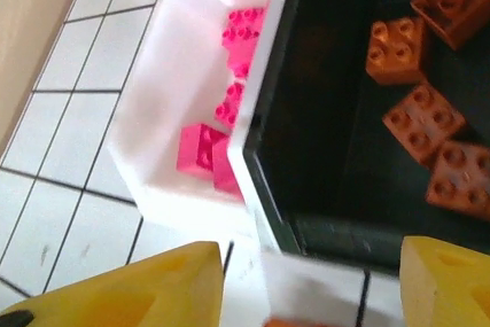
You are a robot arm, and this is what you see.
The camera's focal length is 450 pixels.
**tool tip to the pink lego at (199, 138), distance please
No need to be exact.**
222 millimetres from the fingertips.

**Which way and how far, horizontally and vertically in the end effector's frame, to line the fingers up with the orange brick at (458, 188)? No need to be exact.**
You'd move 70 millimetres to the right and 58 millimetres down.

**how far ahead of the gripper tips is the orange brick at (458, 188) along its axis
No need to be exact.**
Estimated 98 millimetres.

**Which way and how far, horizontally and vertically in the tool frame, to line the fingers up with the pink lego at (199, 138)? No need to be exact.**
Aligning the claw with the pink lego at (199, 138) in the tool frame takes 70 millimetres to the left and 88 millimetres down.

